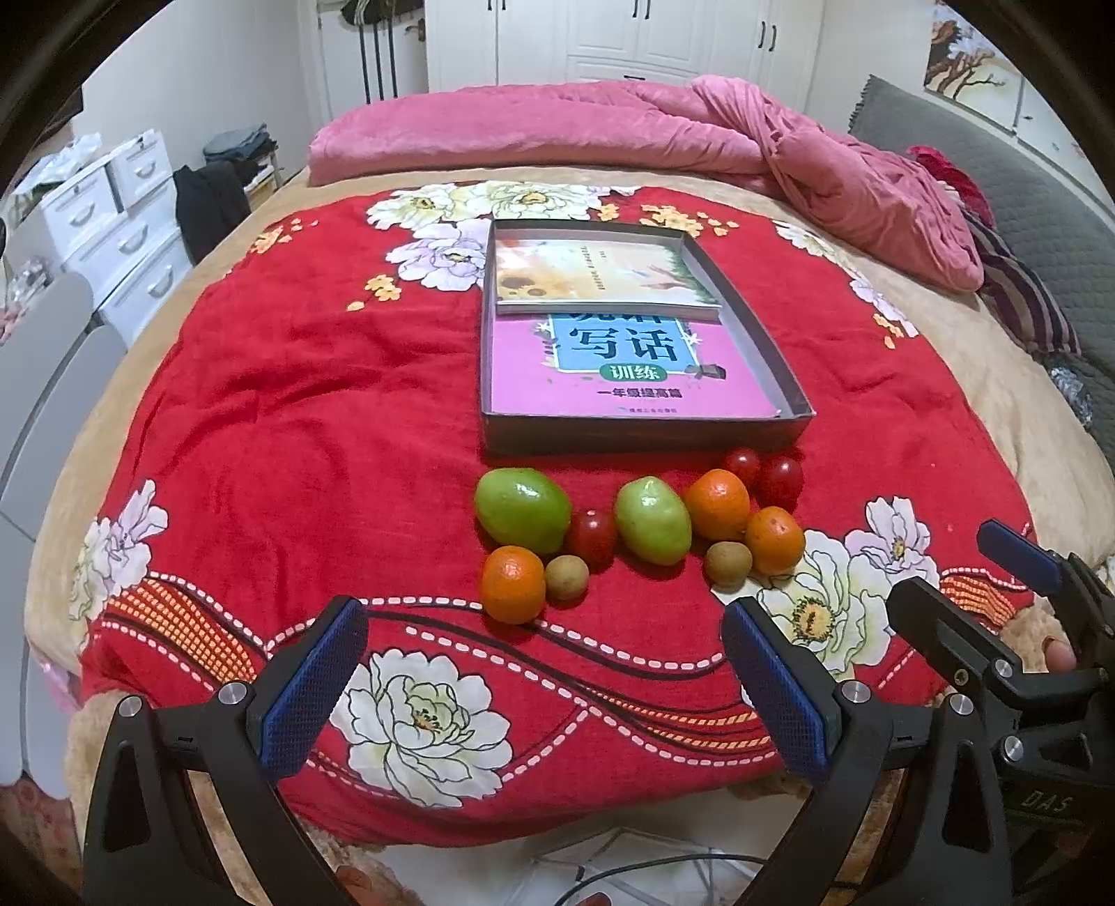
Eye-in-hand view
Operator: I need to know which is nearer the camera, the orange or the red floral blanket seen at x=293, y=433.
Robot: the orange
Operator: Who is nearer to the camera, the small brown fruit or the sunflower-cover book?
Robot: the small brown fruit
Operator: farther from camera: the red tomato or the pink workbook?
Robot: the pink workbook
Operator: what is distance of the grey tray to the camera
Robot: 255 mm
